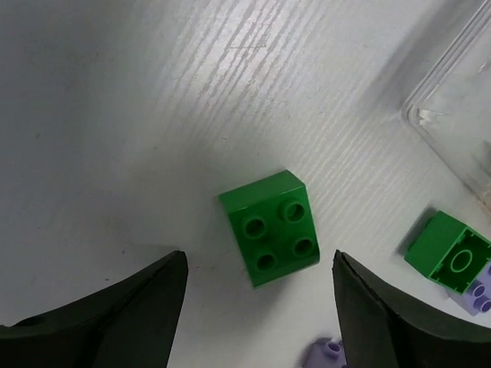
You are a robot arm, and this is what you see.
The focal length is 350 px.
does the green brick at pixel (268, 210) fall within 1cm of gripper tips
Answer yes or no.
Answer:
No
